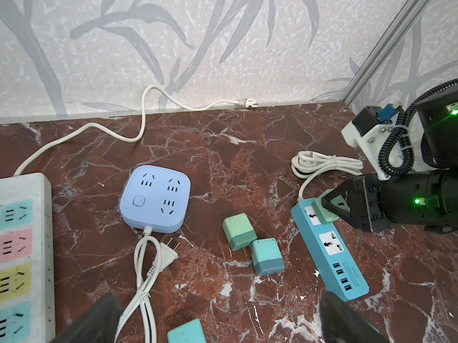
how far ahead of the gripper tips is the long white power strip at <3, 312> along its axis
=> 0.085 metres
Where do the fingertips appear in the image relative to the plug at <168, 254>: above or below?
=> below
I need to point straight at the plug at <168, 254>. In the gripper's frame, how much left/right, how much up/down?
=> 0.069 metres left / 0.132 metres down
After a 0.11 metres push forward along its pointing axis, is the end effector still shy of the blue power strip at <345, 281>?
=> yes
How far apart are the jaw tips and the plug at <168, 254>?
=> 0.225 metres
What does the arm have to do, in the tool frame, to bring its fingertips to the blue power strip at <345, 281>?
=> 0.193 metres right / 0.180 metres down / 0.162 metres forward
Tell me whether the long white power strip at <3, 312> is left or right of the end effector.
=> left
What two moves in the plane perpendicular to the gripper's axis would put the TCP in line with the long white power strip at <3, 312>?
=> 0.226 metres left / 0.125 metres down
